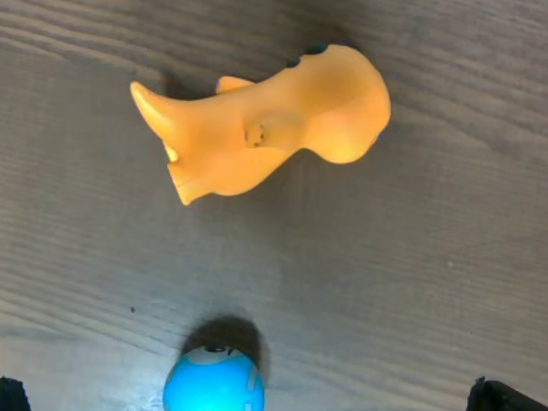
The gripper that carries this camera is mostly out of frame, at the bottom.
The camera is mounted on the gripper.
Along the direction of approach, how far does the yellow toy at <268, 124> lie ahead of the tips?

17.0 cm.

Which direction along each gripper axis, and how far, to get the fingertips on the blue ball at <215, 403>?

Left 1.4 cm / down 11.5 cm / forward 11.5 cm.

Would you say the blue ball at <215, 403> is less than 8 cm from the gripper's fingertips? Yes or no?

No.

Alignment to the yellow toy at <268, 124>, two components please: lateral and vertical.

Right 1.4 cm / up 2.0 cm.

